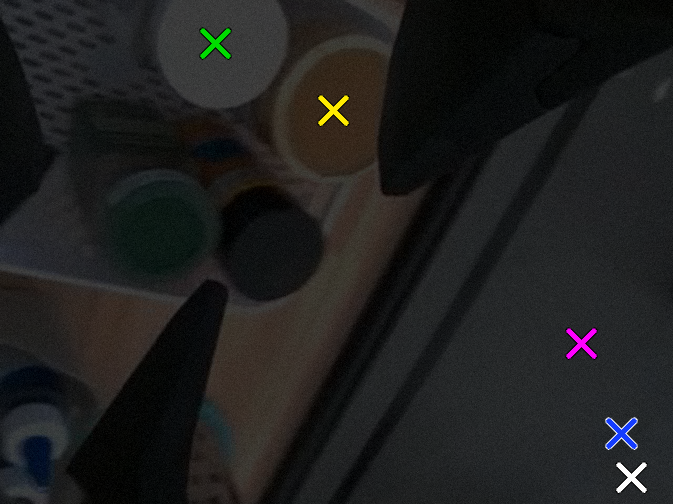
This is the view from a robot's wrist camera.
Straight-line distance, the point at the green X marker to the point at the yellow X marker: 0.05 m.
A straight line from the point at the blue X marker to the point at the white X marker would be 0.36 m long.
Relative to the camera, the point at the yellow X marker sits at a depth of 0.26 m.
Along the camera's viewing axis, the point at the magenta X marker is 2.22 m out.
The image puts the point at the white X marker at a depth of 2.86 m.
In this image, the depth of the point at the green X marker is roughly 0.23 m.
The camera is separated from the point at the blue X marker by 2.63 m.
